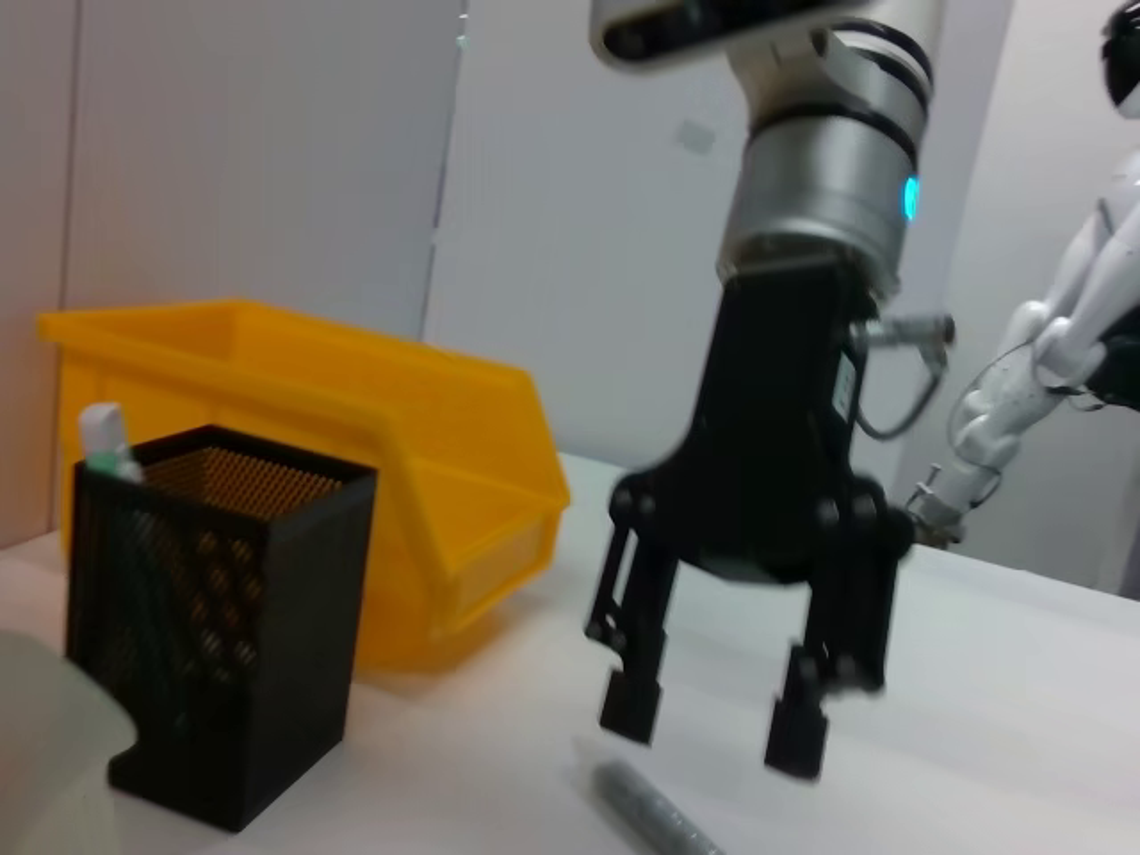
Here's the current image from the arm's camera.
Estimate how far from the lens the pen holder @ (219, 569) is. 33 centimetres
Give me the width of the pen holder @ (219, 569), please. 10 centimetres
